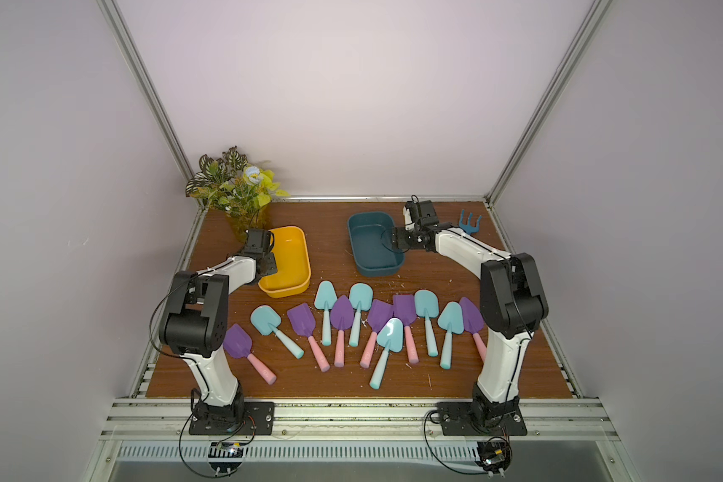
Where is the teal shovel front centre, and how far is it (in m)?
(392, 328), 0.883 m
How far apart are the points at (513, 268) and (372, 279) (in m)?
0.48
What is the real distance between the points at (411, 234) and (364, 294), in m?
0.24
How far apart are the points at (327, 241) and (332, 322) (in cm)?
32.6
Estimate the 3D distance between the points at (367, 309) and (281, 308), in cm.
26.0
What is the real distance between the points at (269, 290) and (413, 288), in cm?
45.2
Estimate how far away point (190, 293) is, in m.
0.56
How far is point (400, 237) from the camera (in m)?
0.92
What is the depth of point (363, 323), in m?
0.90
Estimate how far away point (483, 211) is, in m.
1.19
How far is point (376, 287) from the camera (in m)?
0.98
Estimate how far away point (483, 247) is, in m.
0.62
